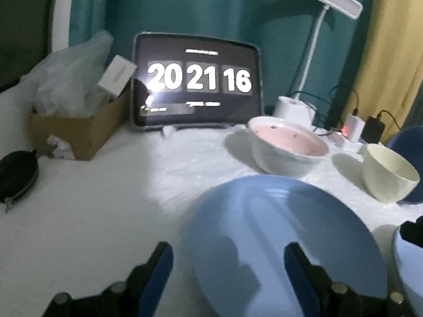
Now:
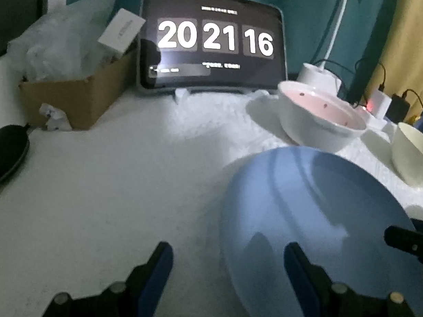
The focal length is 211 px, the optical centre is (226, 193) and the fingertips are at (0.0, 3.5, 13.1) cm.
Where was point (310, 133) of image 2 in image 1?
[275, 162]
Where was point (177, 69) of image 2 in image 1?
[164, 108]
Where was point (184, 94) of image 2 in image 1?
[171, 130]
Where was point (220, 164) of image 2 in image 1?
[197, 192]
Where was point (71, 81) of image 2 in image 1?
[75, 118]
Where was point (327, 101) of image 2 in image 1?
[296, 132]
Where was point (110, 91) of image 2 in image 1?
[108, 127]
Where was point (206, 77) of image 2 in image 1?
[190, 115]
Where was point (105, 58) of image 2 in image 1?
[104, 99]
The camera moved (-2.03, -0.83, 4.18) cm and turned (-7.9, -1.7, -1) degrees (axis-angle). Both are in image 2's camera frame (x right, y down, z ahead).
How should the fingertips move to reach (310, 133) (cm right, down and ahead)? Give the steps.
Same point in image 1: (275, 162)
Lens distortion: too large to triangulate
Depth by eye ≈ 20.4 cm
Right of the camera ≈ 8.8 cm
Down from the camera ≈ -6.4 cm
From the fingertips = (right, down, depth) − fingertips = (8.8, -6.4, 20.4) − (0.0, 3.5, 13.1) = (8.8, -9.9, 7.3) cm
Between the fingers? no
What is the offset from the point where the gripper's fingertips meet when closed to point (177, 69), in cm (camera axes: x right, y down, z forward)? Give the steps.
Same point in image 1: (164, 108)
Lens distortion: too large to triangulate
Depth by eye ≈ 25.5 cm
Right of the camera ≈ -7.0 cm
Down from the camera ≈ -17.6 cm
From the fingertips = (right, down, depth) − fingertips = (-7.0, -17.6, 25.5) − (0.0, 3.5, 13.1) = (-7.0, -21.1, 12.4) cm
Between the fingers? no
